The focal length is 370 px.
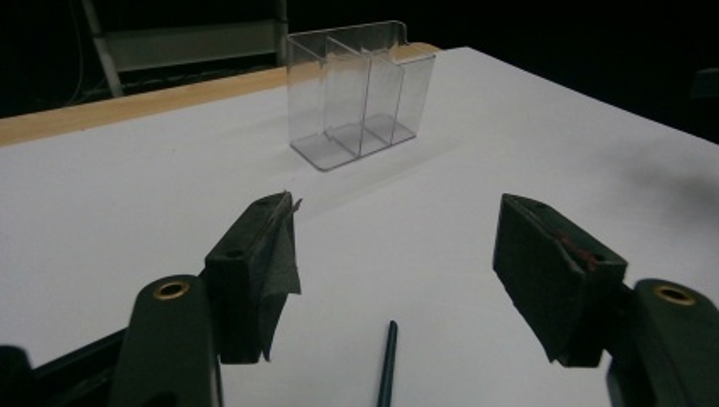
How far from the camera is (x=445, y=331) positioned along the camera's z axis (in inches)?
8.81

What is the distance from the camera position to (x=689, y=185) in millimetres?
378

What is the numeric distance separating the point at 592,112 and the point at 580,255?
0.519 m

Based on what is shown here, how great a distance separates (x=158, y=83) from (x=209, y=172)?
5.736 feet

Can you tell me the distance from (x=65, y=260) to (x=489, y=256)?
288 mm

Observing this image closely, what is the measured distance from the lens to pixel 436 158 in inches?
14.57

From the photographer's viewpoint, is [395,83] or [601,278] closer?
[601,278]

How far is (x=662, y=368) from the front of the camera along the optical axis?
0.168 ft

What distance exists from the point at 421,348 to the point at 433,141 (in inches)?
9.41

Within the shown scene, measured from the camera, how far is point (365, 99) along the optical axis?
0.302 metres

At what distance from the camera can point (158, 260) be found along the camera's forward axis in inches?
9.53

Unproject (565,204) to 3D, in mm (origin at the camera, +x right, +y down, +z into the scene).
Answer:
(187, 0, 334)

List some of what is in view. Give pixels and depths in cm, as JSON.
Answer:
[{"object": "brush", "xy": [389, 363], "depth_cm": 20.2}]

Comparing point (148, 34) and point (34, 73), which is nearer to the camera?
point (34, 73)

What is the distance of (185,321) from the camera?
2.36 inches

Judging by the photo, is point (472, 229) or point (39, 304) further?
point (472, 229)

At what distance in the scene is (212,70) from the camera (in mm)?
1714

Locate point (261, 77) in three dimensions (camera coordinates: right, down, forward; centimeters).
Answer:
(-14.0, -18.1, 52.4)
